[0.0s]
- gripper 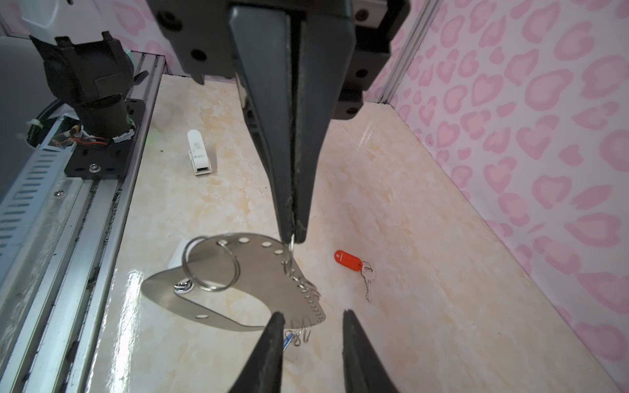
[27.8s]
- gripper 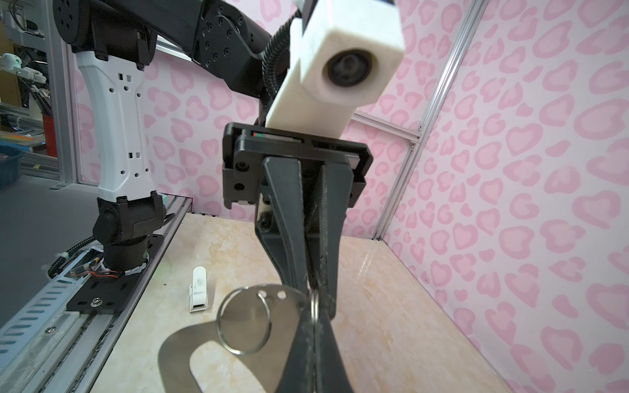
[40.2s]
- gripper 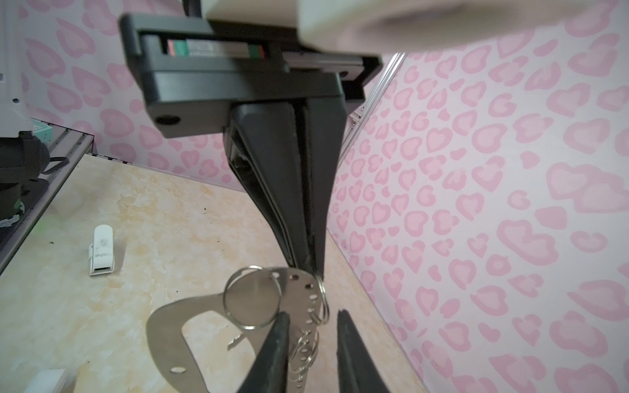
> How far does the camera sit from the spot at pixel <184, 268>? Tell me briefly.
I'd estimate 0.423 meters.
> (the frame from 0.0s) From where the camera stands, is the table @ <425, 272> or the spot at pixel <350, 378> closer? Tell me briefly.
The nearer one is the spot at pixel <350, 378>.
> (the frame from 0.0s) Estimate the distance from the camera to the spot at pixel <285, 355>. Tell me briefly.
That's 0.263 meters.
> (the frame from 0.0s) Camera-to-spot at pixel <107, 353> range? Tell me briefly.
The camera is 0.224 meters from the spot at pixel <107, 353>.
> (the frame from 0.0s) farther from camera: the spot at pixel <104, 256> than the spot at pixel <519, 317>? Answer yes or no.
no
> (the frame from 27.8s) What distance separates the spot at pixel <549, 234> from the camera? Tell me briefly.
0.461 meters or so.
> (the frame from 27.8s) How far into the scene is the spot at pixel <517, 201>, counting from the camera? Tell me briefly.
It's roughly 0.521 meters from the lens.
